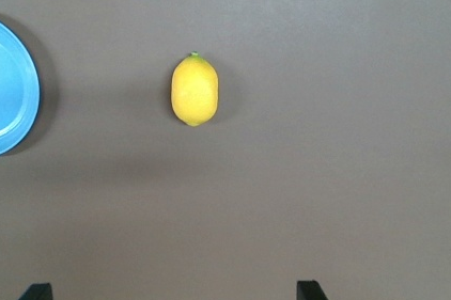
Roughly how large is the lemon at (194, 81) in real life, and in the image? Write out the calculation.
True span: about 9.7 cm
Endpoints: (194, 52), (194, 126)
Span in pixels = 126 - 52 = 74 px
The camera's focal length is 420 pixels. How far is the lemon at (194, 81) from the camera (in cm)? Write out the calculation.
Distance = focal length * true span / span in pixels = 420 * 9.7 / 74 = 55.1 cm
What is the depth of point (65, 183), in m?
0.61
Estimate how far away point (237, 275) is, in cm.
64.0
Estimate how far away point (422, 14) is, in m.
0.55
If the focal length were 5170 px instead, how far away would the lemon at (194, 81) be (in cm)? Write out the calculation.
Distance = focal length * true span / span in pixels = 5170 * 9.7 / 74 = 677.7 cm
